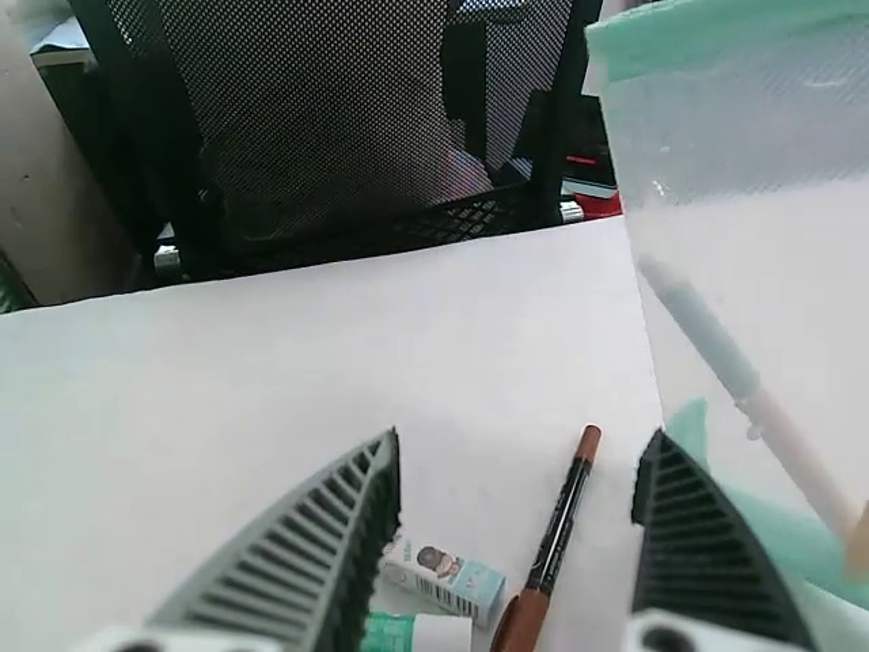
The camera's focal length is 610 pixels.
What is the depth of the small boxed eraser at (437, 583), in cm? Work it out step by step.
Actual size ≈ 2.0 cm
Edges: (430, 600), (450, 554)
Size in pixels = sqrt((450 - 430)^2 + (600 - 554)^2) = 50 px
Depth = focal length * actual size / size in pixels = 610 * 2.0 / 50 = 24.4 cm
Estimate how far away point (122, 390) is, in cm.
38.2
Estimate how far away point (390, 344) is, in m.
0.400
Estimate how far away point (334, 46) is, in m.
0.600
